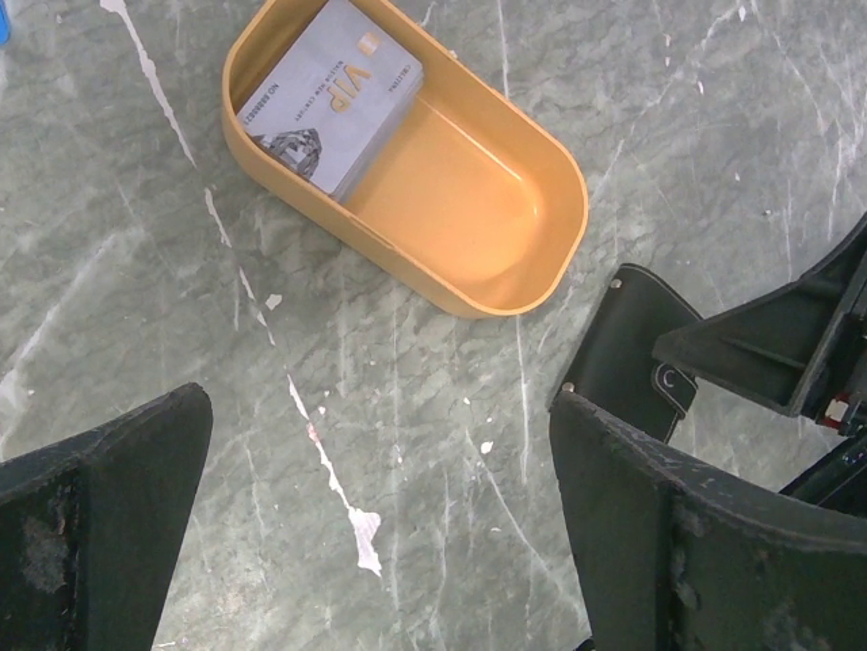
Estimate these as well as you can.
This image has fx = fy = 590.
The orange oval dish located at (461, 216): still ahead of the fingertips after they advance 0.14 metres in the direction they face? yes
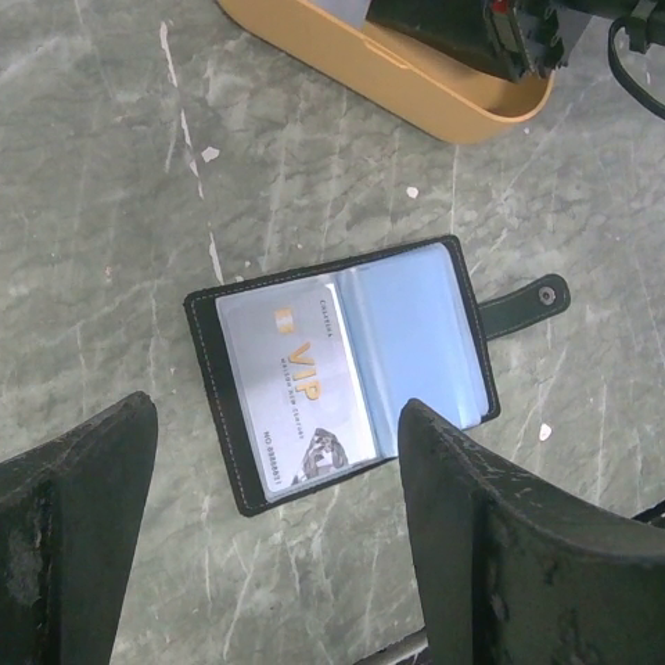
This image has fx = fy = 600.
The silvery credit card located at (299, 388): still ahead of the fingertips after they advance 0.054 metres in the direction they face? yes
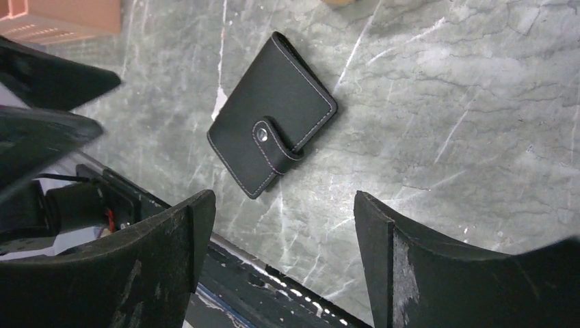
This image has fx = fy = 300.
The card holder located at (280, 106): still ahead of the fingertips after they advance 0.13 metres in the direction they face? no
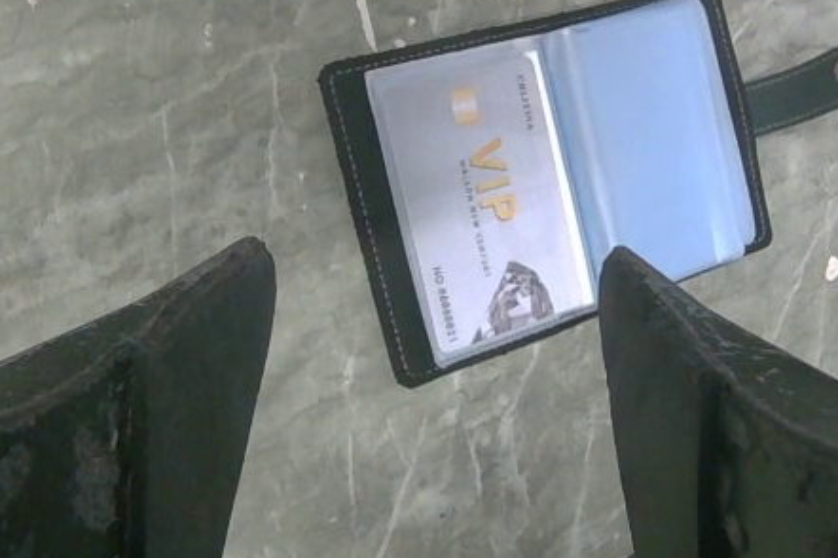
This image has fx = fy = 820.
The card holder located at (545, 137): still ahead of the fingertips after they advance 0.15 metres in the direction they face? no
